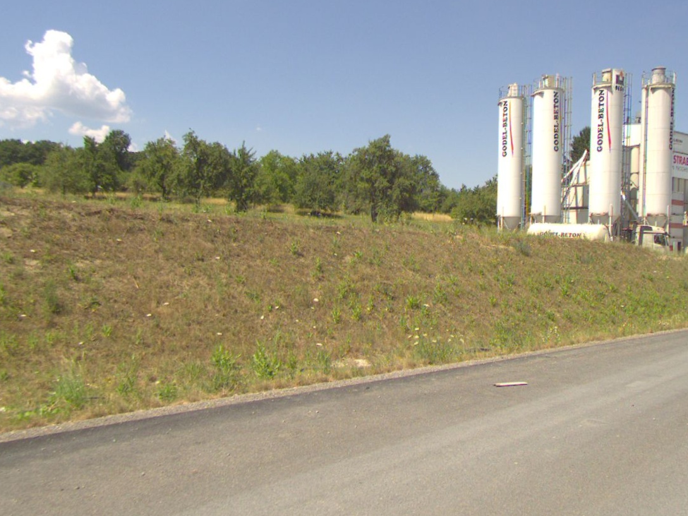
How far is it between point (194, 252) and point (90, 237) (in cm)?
199

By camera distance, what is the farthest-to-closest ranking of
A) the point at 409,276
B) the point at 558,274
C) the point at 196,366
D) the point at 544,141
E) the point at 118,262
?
the point at 544,141 → the point at 558,274 → the point at 409,276 → the point at 118,262 → the point at 196,366

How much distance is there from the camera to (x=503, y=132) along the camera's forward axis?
65538mm

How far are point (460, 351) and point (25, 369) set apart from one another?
668cm

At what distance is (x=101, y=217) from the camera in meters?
12.8

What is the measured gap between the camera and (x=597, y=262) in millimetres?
22645

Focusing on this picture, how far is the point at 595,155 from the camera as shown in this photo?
194 feet

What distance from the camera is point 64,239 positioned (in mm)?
11732

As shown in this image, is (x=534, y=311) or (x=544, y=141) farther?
(x=544, y=141)

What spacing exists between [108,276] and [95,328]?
1583mm

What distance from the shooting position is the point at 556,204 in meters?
61.0

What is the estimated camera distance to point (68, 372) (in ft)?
28.8

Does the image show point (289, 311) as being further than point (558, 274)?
No

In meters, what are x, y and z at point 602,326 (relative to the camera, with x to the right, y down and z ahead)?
(6.09, 1.56, 14.64)

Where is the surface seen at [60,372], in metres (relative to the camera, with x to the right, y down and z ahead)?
(-3.87, 1.51, 8.65)

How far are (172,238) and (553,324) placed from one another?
8.97 metres

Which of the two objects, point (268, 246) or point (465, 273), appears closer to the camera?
point (268, 246)

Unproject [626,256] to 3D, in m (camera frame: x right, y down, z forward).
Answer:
(11.09, -0.04, 24.41)

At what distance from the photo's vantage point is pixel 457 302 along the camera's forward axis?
605 inches

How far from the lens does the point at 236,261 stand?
1342 centimetres

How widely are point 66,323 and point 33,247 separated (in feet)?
7.64

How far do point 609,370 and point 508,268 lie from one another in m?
10.0

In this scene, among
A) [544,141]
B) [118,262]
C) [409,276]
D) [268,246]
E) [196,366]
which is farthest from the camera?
[544,141]
